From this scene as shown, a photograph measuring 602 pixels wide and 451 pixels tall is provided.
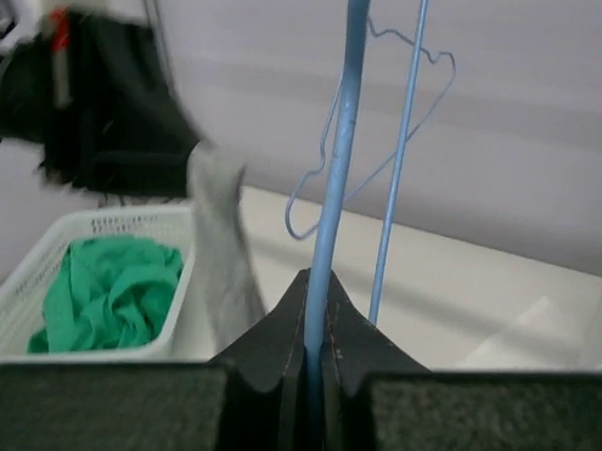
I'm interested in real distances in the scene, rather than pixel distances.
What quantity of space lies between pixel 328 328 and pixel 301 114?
913mm

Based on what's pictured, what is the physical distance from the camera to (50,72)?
255mm

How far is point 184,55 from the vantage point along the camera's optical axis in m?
1.076

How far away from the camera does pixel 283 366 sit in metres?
0.077

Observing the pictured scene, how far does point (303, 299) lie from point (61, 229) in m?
0.803

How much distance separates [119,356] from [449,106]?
62.9cm

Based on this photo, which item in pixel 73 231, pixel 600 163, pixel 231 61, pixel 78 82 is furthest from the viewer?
pixel 231 61

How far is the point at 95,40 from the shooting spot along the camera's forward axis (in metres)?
0.251

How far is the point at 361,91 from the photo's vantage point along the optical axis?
0.872m

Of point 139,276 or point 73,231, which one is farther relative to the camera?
point 73,231

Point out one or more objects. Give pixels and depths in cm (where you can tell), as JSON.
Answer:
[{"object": "blue wire", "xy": [339, 159]}, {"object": "grey strap", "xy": [220, 243], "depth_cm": 25.0}]

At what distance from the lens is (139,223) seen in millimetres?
847

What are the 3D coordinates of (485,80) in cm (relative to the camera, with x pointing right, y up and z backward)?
(29.4, 23.0, -73.9)

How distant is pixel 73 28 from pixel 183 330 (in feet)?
1.818

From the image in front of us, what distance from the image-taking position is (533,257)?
0.843m

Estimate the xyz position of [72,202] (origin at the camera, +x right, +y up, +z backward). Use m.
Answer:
(-0.471, 0.048, -0.992)

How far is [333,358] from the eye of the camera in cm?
8.2

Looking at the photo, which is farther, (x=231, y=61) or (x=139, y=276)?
(x=231, y=61)
